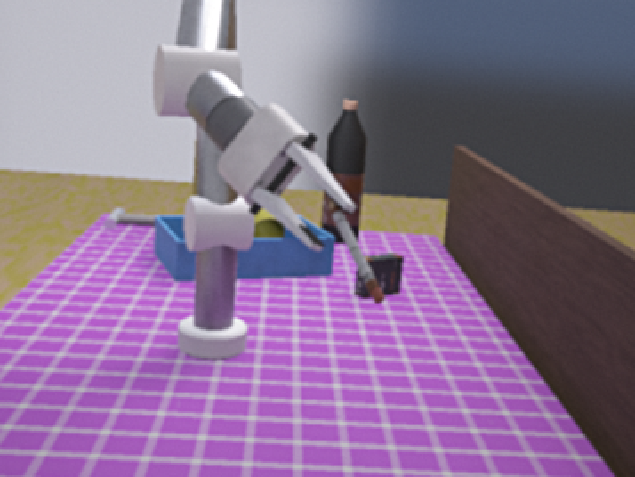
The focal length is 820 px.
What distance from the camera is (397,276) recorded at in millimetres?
1462

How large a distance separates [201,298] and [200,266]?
44 mm

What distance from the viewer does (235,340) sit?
3.668 feet

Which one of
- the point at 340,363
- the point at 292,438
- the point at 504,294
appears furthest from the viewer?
the point at 504,294

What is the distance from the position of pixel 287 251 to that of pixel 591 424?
66.5cm

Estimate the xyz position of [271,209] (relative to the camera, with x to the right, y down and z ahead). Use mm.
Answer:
(-42, -27, 743)

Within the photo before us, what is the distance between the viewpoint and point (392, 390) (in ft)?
3.475

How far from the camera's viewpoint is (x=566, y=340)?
111.5 cm

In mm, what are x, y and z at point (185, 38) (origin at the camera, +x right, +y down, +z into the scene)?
(-142, -215, 874)

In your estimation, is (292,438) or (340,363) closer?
(292,438)

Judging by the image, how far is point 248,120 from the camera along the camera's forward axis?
77.8 centimetres

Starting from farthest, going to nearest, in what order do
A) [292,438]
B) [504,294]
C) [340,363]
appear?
[504,294], [340,363], [292,438]

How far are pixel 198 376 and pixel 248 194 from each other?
378 millimetres

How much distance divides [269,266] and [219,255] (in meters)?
0.409

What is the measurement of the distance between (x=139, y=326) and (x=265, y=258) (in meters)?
0.340

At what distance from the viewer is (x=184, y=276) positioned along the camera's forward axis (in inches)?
56.91

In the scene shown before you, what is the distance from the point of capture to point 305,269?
1531 millimetres

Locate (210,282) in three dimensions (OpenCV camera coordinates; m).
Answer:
(-0.144, 0.059, 1.104)

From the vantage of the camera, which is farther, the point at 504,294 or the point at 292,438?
the point at 504,294

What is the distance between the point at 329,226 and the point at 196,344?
2.456 feet

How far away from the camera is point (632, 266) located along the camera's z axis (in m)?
0.922

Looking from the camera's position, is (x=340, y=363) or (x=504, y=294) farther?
(x=504, y=294)

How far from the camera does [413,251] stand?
1792 mm
